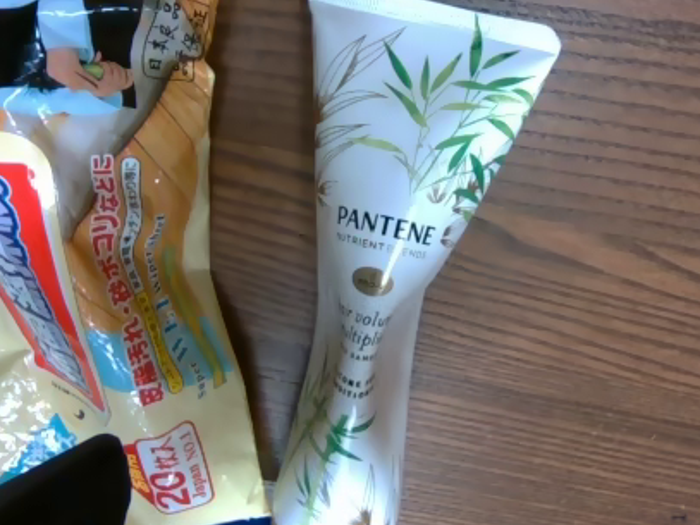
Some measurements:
Which side of the tube at (430,69), right or left, should a spoon go if it must sit between the tube at (430,69) and the packet at (36,78) in the picture?
A) right B) left

B

To list the tube at (430,69) ahead of the packet at (36,78) when naming things across the image from one edge to the other, which edge, left or right, do you begin at?
A) left B) right

B

